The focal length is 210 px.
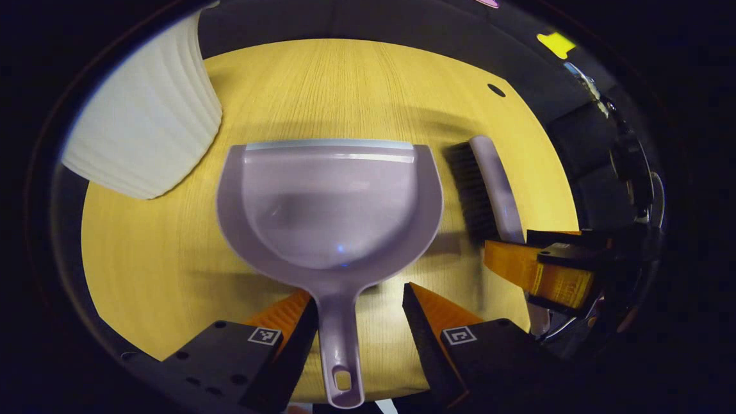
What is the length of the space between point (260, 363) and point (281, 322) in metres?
0.043

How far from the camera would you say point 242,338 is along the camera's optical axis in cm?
6.2

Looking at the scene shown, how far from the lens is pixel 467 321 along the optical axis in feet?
0.286

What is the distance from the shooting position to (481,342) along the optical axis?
0.200 ft

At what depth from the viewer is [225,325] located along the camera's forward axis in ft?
0.229

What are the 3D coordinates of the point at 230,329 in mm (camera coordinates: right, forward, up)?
(-68, 67, -68)

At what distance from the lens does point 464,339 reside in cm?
6.6

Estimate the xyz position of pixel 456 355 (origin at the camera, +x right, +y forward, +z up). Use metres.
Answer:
(0.037, 0.056, -0.067)

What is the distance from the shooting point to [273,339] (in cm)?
6.7

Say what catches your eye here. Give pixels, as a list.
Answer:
- small broom (491, 186)
- wooden desktop (360, 80)
- white ribbed garbage bin (142, 125)
- lilac dustpan (331, 202)

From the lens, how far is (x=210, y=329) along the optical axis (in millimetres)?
61

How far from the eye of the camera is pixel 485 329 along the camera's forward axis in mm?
71
